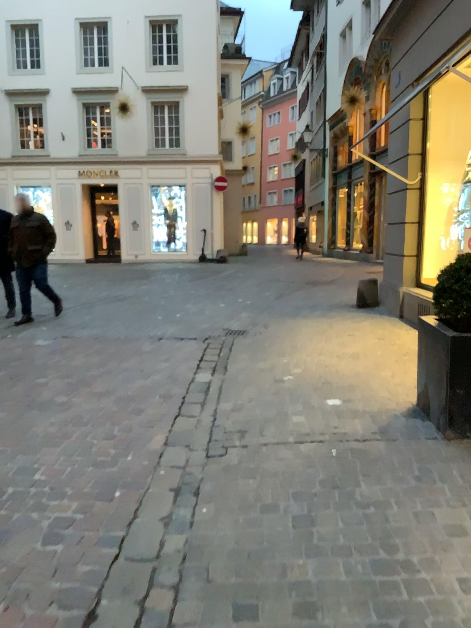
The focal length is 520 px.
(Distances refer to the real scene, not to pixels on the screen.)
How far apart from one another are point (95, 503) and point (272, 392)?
1750 millimetres

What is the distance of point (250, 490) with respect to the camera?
2473 millimetres

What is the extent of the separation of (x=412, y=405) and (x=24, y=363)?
129 inches

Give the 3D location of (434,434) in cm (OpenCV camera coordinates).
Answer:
(112, 72, 295)

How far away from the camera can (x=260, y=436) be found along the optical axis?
121 inches

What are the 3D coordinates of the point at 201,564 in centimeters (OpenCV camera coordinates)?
(-12, 96, 196)

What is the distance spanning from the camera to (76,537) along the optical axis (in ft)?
6.92

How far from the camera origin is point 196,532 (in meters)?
2.16

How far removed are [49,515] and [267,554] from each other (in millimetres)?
962

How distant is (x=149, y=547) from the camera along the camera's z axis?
2.07m

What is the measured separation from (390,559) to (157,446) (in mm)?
1461

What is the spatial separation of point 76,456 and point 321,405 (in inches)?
63.6

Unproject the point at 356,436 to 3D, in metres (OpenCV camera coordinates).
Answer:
(0.69, 0.74, 3.00)

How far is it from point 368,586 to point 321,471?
2.72ft

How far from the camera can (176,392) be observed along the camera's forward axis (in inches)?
153

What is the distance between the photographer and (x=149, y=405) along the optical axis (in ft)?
11.9

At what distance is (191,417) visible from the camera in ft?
11.2

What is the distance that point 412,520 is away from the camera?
85.6 inches
